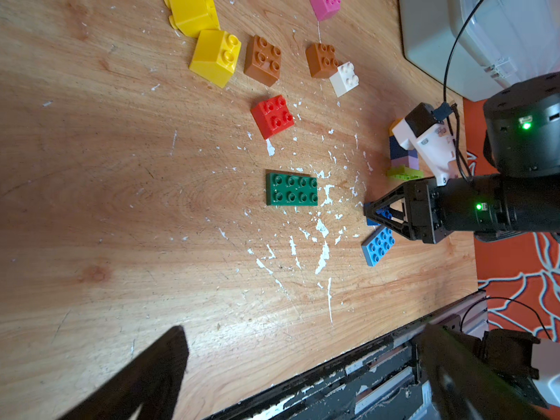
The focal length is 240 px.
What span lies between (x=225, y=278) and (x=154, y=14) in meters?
0.219

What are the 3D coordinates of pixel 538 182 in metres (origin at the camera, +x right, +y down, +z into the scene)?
(0.226, -0.022, 0.184)

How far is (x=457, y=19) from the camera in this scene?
1.109 ft

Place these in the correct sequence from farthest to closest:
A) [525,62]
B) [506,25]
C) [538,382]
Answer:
[525,62]
[506,25]
[538,382]

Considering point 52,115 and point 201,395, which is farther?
point 201,395

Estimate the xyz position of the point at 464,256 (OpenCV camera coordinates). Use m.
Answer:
(0.450, 0.106, 0.535)

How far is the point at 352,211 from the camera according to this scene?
322mm

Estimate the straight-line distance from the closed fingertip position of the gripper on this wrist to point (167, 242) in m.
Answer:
0.144

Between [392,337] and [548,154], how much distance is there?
0.985ft

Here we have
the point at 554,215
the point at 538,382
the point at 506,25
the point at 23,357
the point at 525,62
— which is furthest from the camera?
the point at 525,62

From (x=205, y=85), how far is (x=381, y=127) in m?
0.283

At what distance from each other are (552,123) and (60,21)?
36.3 cm

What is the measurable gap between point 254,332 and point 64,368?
13.3 centimetres

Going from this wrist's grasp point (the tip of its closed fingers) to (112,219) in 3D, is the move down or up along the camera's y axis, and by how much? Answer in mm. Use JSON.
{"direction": "up", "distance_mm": 41}

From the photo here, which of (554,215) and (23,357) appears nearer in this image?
(23,357)

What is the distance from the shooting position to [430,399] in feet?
1.321

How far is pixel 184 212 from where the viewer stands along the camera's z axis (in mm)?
207

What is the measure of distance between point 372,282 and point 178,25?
0.357 metres

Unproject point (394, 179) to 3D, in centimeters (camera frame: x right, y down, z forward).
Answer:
(19.8, -5.0, 38.7)

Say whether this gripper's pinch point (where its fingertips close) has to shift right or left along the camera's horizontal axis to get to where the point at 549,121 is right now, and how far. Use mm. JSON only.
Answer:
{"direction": "right", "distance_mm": 197}

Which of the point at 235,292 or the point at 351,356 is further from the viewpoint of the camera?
the point at 351,356

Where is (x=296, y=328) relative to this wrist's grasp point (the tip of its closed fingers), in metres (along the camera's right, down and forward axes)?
(0.010, 0.073, 0.164)

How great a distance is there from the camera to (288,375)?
252 mm

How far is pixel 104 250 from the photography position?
0.178 m

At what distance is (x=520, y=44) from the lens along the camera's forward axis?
1.267 feet

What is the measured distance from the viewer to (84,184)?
17.4cm

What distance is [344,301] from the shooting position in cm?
30.2
